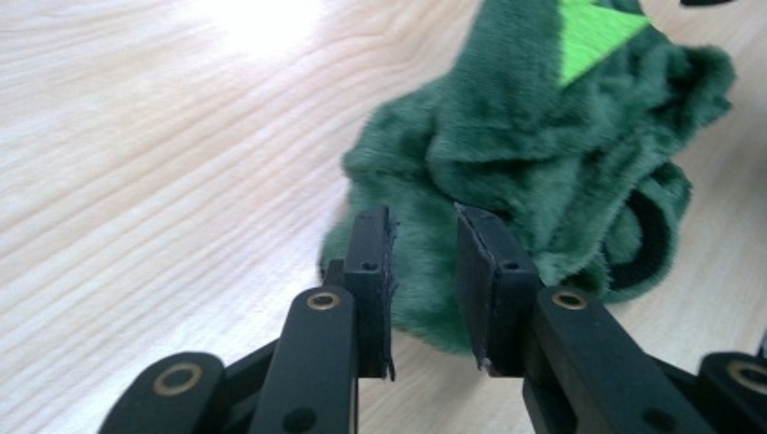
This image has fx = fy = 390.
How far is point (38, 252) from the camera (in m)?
0.153
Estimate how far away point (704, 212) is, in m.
0.212
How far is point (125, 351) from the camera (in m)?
0.143
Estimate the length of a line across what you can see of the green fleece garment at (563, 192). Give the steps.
Physical size ≈ 12.8 cm
Edge pixels: (370, 122), (676, 234)
Size in the image = √((676 − 370)² + (234 − 122)²) = 326 px
